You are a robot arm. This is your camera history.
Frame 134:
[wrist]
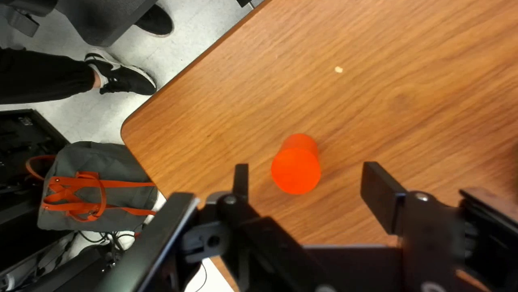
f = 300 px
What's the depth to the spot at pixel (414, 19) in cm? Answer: approximately 20.9cm
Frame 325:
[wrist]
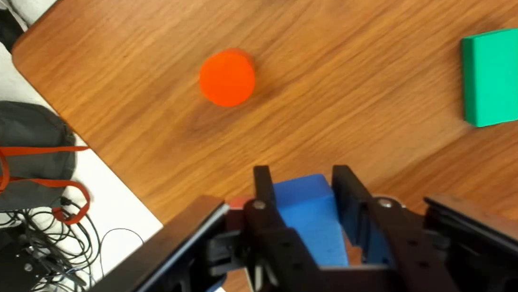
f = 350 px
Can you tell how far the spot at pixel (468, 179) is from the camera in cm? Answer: approximately 27.2cm
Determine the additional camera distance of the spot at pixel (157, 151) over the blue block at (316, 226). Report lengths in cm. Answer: approximately 11.6cm
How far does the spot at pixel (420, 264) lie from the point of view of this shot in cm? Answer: approximately 8.9cm
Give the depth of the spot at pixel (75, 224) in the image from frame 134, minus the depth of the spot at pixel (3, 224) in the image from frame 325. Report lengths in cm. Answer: -18.1cm
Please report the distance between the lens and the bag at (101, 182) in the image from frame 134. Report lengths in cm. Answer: approximately 96.4cm
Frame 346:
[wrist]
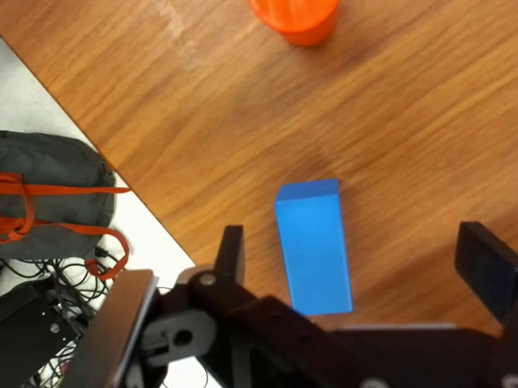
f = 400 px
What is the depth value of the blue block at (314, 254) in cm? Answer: approximately 17.7cm
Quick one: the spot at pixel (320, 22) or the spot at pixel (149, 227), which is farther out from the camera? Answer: the spot at pixel (149, 227)
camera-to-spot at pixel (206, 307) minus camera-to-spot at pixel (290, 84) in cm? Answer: approximately -8.5cm
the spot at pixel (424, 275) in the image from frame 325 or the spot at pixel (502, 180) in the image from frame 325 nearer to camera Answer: the spot at pixel (424, 275) in the image from frame 325
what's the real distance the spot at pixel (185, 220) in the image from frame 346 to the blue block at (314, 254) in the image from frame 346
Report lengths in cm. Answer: approximately 8.3cm
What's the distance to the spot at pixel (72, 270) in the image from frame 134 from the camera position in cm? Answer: approximately 105.2cm
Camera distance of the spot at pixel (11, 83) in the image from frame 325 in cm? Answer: approximately 100.3cm
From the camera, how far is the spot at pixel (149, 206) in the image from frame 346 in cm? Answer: approximately 22.8cm
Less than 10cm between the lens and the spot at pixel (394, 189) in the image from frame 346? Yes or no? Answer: no
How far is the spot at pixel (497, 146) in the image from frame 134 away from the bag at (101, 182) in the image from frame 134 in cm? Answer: approximately 102.2cm
